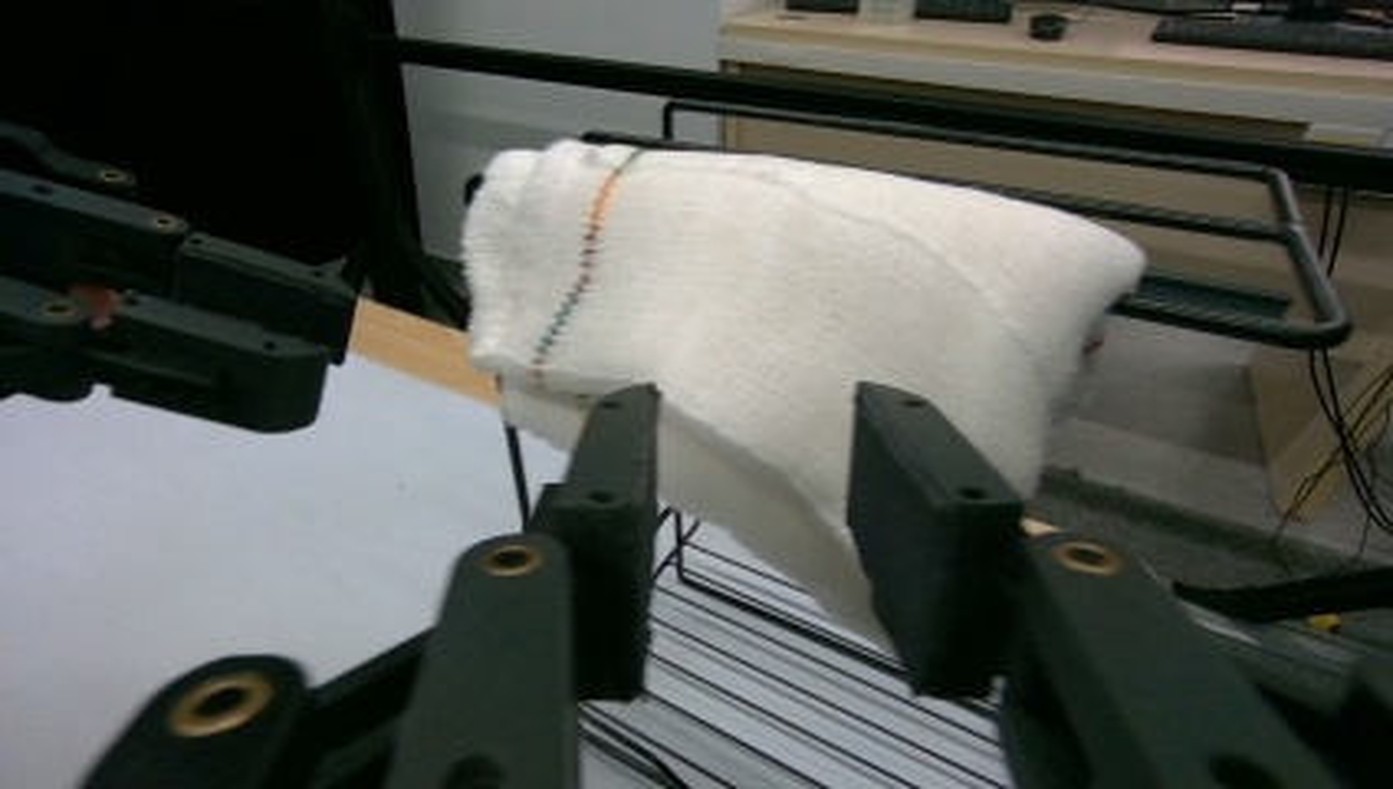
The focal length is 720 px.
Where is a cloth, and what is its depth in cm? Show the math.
Location: (747, 281)
Edges: (483, 185), (1040, 459)
Size in pixels = sqrt((1040 - 483)^2 + (459 - 185)^2) = 621 px
Real size: about 14.3 cm
Depth = focal length * real size / size in pixels = 720 * 14.3 / 621 = 16.6 cm
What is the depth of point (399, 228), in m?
1.633
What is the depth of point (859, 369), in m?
0.144
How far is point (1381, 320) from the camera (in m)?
1.084
